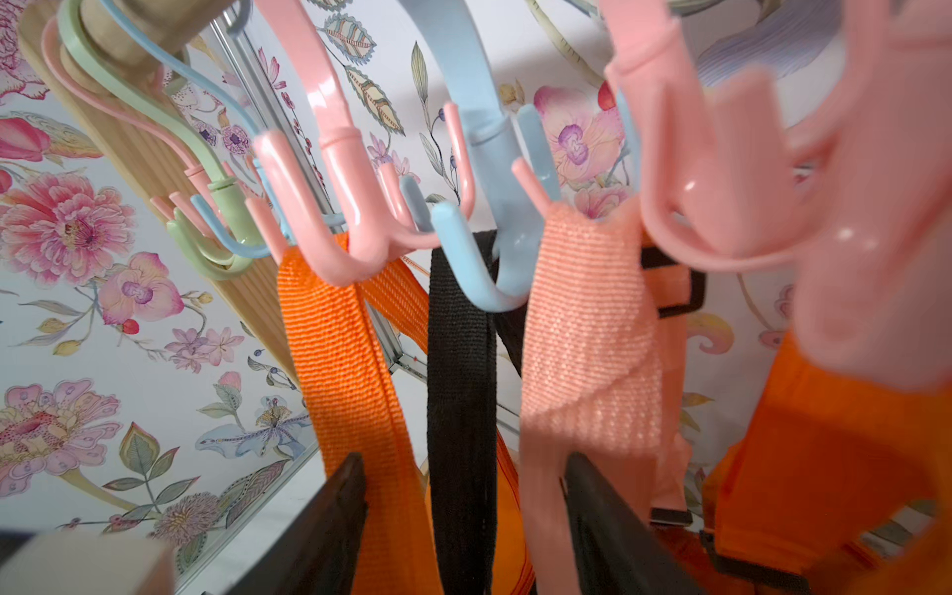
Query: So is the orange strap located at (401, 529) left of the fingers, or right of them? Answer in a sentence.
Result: The side of the gripper that the orange strap located at (401, 529) is on is the left.
